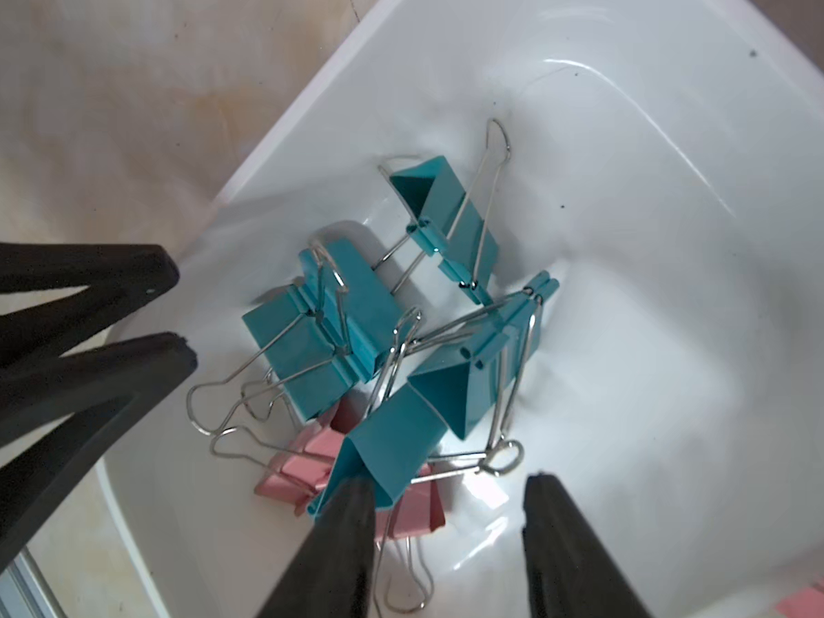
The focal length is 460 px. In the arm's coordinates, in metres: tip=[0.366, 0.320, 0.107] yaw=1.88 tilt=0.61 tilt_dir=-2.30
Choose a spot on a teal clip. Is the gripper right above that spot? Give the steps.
Teal clip: pixel (392, 439)
Spot straight below the gripper: (522, 402)
Error right in the picture: about -0.036 m
Error up in the picture: about -0.005 m
Picture right, in the arm's axes = (cos(yaw), sin(yaw)) = (cos(1.88), sin(1.88)) = (-0.304, 0.953)
Picture up, in the arm's axes = (-sin(yaw), cos(yaw)) = (-0.953, -0.304)
Move = error right * picture right + error up * picture up = -0.036 * (-0.304, 0.953) + (-0.005) * (-0.953, -0.304) = (0.016, -0.033) m
New position = tip + move = (0.366, 0.320) + (0.016, -0.033) = (0.382, 0.287) m
Length of the move = sqrt(0.016^2 + (-0.033)^2) = 0.037 m
Lined up (within 0.02 m)? 0.037 >= 0.02, so no
